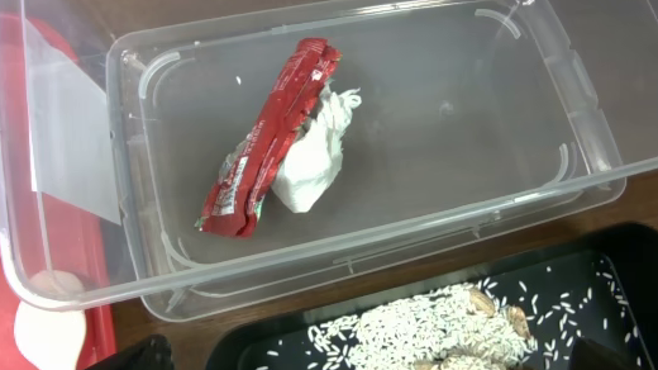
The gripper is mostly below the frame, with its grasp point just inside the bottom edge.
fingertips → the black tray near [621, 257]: 23 cm
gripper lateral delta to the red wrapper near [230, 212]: 7 cm left
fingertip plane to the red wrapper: 12 cm
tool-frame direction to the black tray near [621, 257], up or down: down
